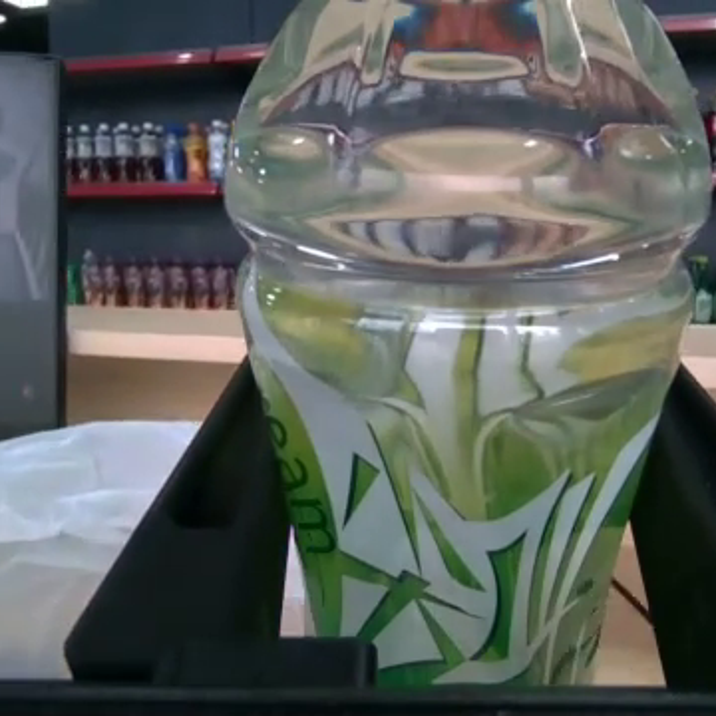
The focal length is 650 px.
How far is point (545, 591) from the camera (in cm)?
8.8
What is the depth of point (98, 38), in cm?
195.0
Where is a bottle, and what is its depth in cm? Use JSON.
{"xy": [372, 315], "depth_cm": 7.4}
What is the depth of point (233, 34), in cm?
189.1
